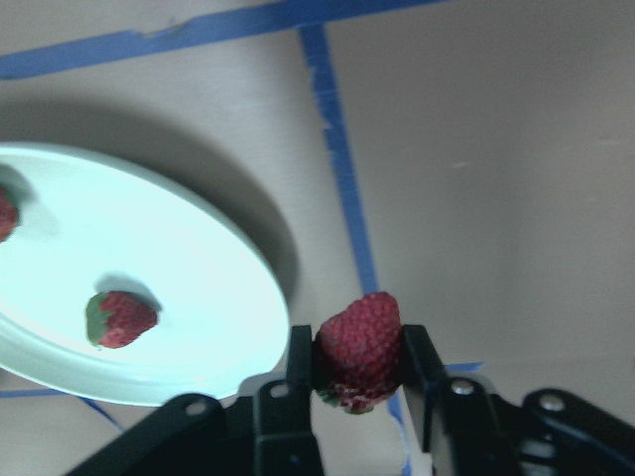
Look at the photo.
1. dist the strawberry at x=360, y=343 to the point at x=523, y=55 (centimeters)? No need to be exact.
12 centimeters.
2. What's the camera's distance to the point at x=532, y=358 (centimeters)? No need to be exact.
30 centimeters.
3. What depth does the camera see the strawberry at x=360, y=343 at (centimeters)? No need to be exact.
13 centimeters.
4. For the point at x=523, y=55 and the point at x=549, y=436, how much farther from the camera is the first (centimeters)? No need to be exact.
7 centimeters.
